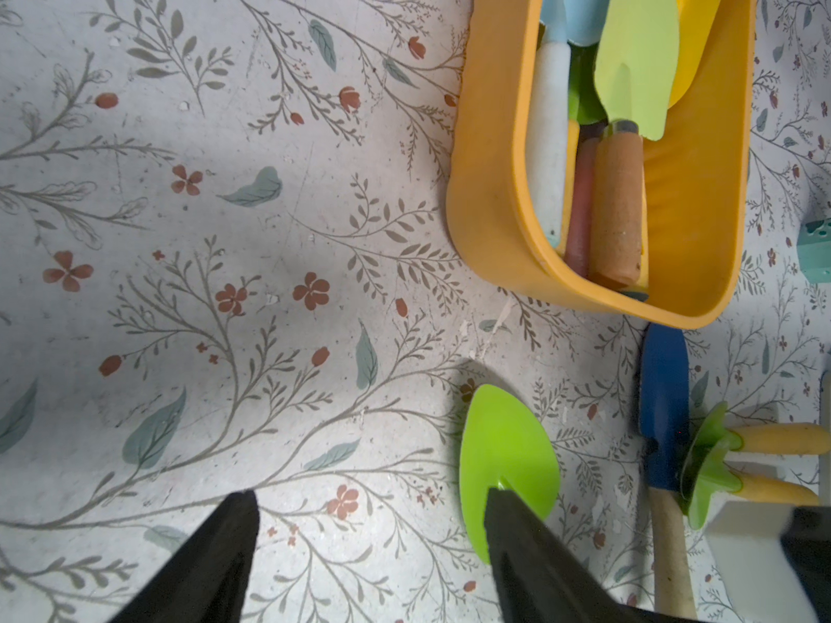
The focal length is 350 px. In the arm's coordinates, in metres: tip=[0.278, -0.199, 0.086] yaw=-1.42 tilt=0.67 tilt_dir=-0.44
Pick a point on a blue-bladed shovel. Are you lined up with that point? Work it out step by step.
Blue-bladed shovel: at (664, 389)
Where the gripper would land if lowered vertically: (302, 440)
Offset right in the image: about 0.263 m
Offset up in the image: about 0.009 m
Image right, in the arm's axes = (cos(yaw), sin(yaw)) = (cos(-1.42), sin(-1.42)) = (0.150, -0.989)
Image up, in the arm's axes = (-sin(yaw), cos(yaw)) = (0.989, 0.150)
Move = offset right * image right + offset up * image up = 0.263 * (0.150, -0.989) + 0.009 * (0.989, 0.150) = (0.048, -0.259) m
Target = tip + move = (0.278, -0.199) + (0.048, -0.259) = (0.326, -0.458) m
Distance to move = sqrt(0.048^2 + (-0.259)^2) = 0.263 m
Lined up (within 0.02 m)? 0.263 >= 0.02, so no
